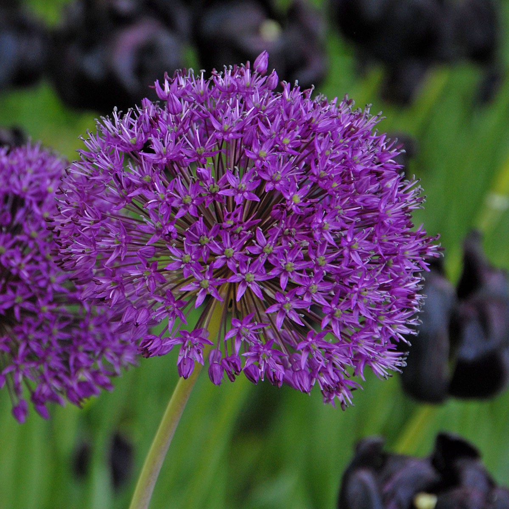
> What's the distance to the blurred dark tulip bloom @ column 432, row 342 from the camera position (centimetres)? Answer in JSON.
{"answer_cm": 42.0}
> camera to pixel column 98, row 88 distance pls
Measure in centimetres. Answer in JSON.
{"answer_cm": 49.7}
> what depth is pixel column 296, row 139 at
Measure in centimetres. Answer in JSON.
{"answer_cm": 31.2}
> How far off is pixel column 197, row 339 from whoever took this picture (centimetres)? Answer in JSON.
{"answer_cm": 30.8}
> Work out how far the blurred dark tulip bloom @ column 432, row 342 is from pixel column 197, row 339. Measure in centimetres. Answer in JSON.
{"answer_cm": 14.4}
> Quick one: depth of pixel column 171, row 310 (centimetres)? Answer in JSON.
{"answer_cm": 30.7}
